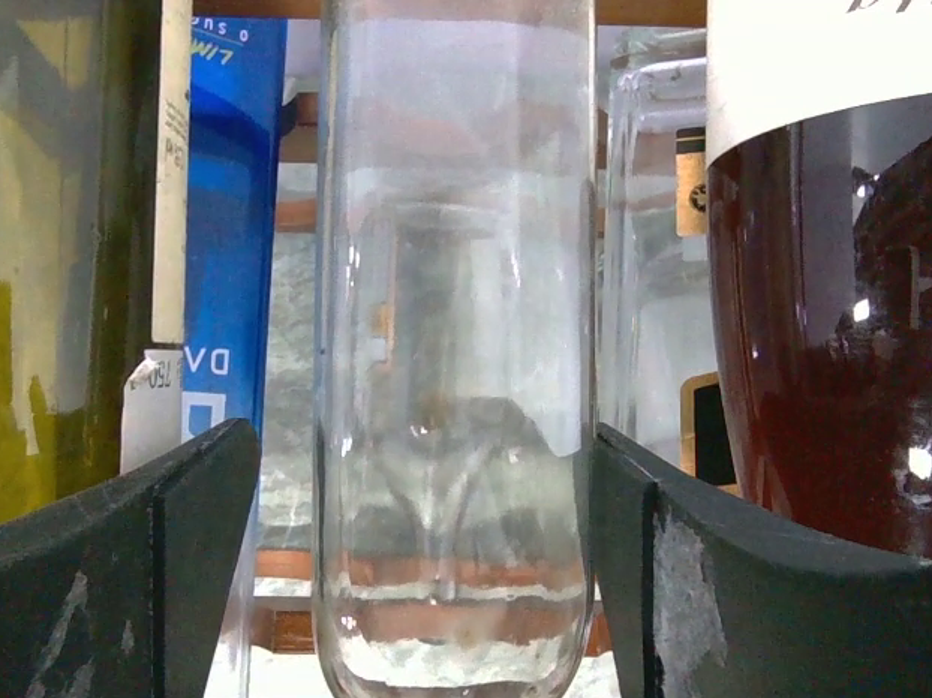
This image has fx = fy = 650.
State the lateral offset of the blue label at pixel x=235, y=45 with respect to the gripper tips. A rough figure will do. About 7 centimeters to the left.
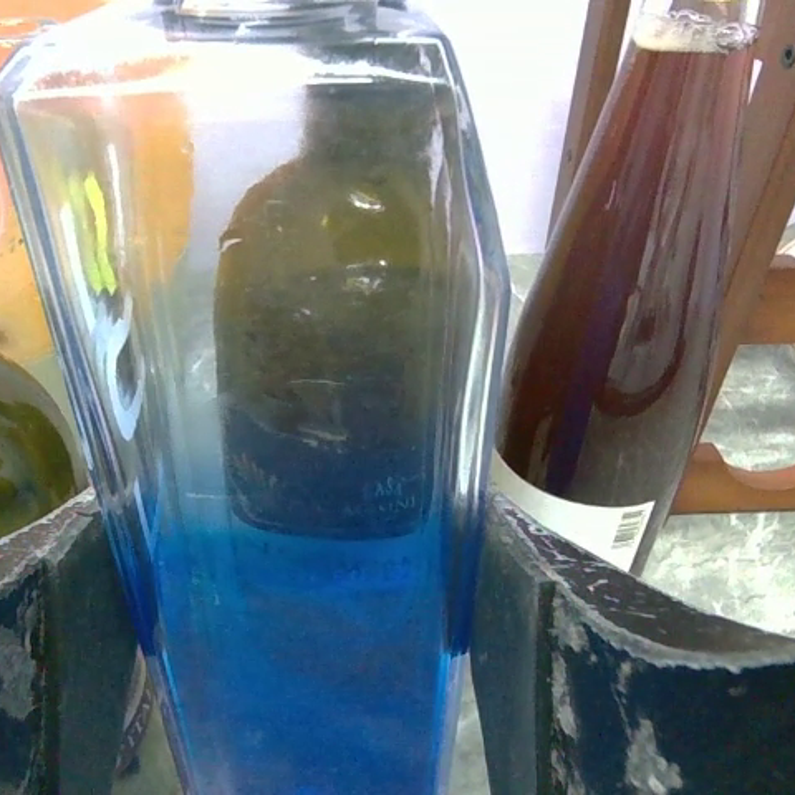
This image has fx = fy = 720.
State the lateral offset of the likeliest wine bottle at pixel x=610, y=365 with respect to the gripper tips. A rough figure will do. About 9 centimeters to the right.
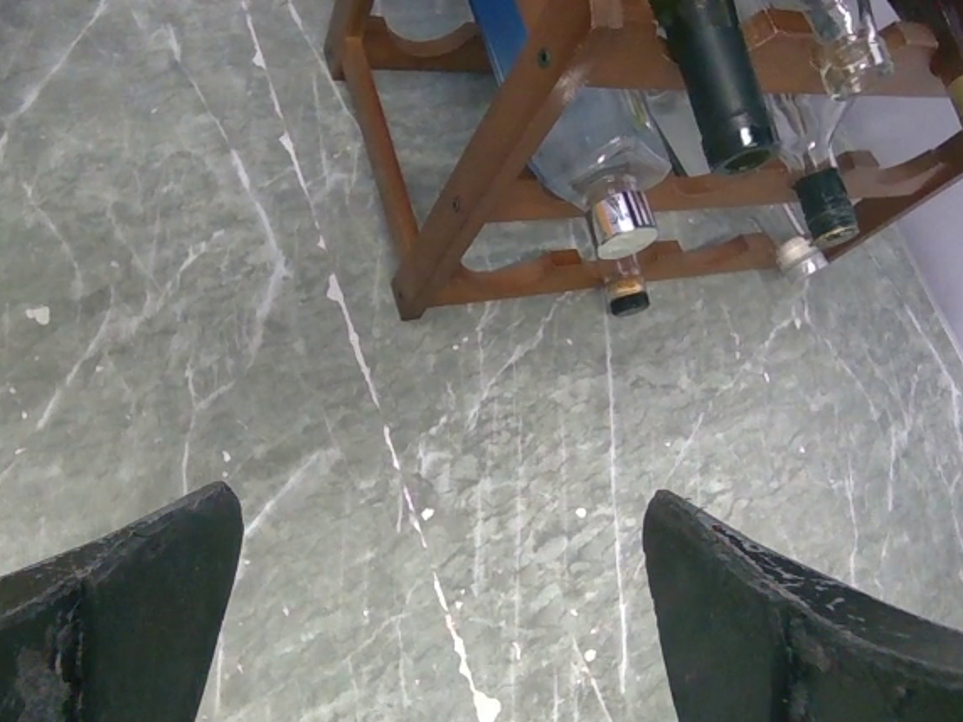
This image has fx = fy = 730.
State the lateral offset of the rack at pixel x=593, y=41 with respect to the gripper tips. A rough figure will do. About 5 centimeters to the right.
